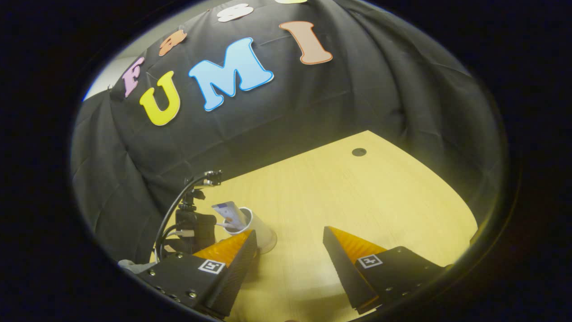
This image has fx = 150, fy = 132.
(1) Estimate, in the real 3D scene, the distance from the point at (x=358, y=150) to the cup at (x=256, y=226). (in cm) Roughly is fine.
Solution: About 45 centimeters.
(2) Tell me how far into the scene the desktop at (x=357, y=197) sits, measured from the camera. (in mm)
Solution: About 321 millimeters.
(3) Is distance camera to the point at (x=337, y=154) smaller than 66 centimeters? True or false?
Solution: True.
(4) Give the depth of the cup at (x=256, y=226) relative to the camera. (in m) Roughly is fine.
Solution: About 0.25 meters.
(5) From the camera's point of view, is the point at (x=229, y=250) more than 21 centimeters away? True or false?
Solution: False.
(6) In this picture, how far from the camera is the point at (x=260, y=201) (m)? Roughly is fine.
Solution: About 0.44 meters.
